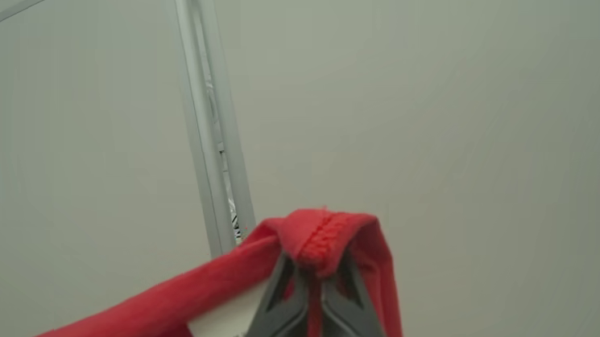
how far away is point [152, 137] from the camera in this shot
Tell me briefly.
Roughly 61.9 centimetres from the viewpoint.
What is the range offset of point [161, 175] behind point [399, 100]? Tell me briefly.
Depth difference is 10.3 centimetres.
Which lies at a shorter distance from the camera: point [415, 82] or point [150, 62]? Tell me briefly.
It looks like point [415, 82] is nearer.
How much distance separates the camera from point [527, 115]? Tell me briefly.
The depth is 45.6 centimetres.
